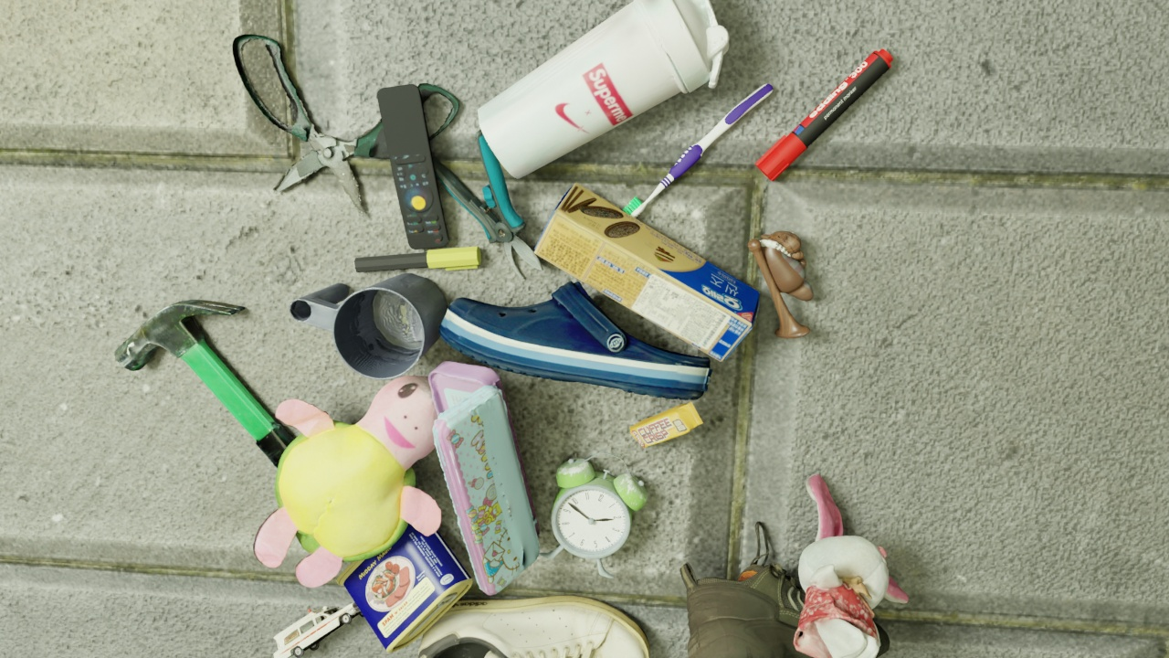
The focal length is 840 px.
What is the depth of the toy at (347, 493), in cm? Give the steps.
Opposite edges: (308, 403), (308, 587)
Physical size ≈ 17.9 cm
Apparent size = 587 − 403 = 184 px
Distance = focal length × physical size / apparent size = 840 × 17.9 / 184 = 81.7 cm
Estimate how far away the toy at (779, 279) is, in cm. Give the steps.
Opposite edges: (771, 233), (803, 335)
Physical size ≈ 10.0 cm
Apparent size = √((803 − 771)² + (335 − 233)²) = 107 px
Distance = focal length × physical size / apparent size = 840 × 10.0 / 107 = 78.5 cm
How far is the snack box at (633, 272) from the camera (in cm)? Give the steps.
Opposite edges: (551, 215), (748, 333)
Physical size ≈ 21.2 cm
Apparent size = √((748 − 551)² + (333 − 215)²) = 230 px
Distance = focal length × physical size / apparent size = 840 × 21.2 / 230 = 77.4 cm
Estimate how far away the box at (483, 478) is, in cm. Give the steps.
Opposite edges: (443, 362), (501, 591)
Physical size ≈ 22.0 cm
Apparent size = √((501 − 443)² + (591 − 362)²) = 236 px
Distance = focal length × physical size / apparent size = 840 × 22.0 / 236 = 78.3 cm
